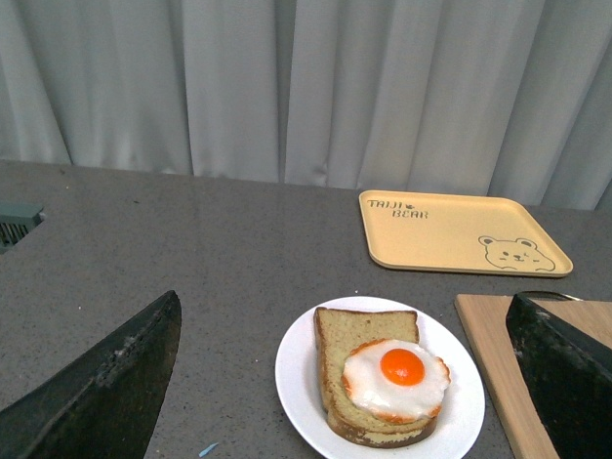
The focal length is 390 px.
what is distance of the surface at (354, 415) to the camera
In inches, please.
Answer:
The camera is 12.5 inches from the surface at (354, 415).
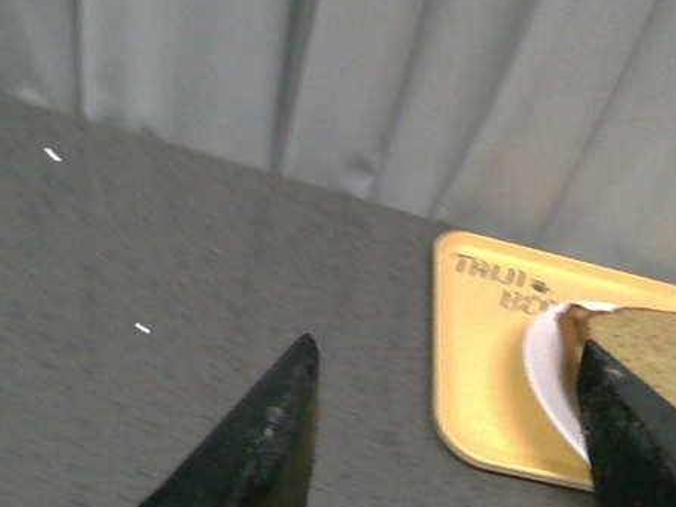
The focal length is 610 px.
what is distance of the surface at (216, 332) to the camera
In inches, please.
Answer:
The camera is 15.5 inches from the surface at (216, 332).
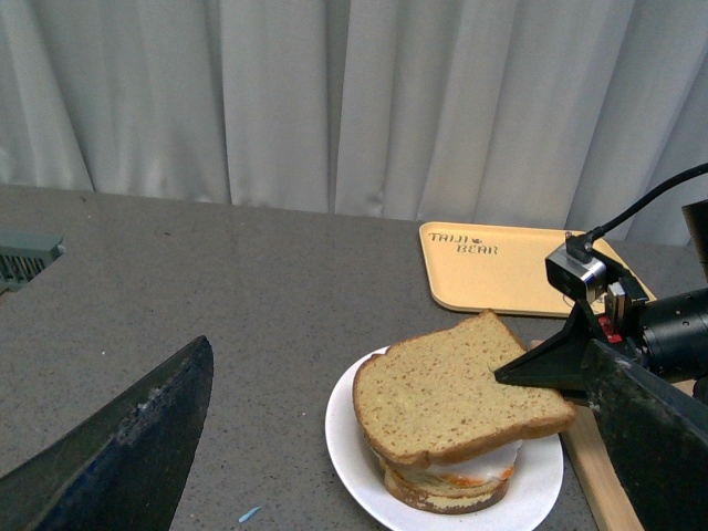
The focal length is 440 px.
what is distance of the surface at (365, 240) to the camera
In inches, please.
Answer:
The camera is 27.8 inches from the surface at (365, 240).
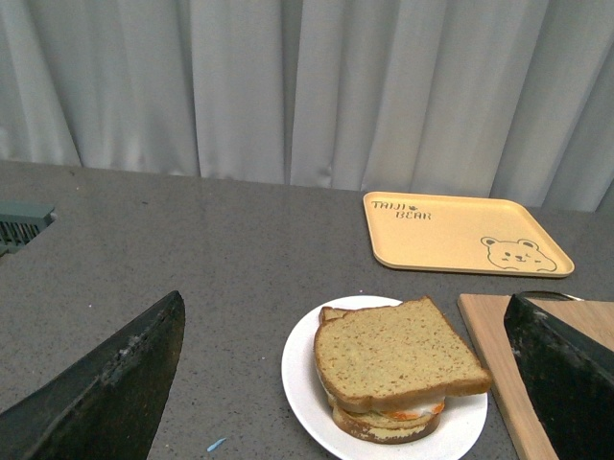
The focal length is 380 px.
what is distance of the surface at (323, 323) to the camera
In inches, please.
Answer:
The camera is 15.2 inches from the surface at (323, 323).
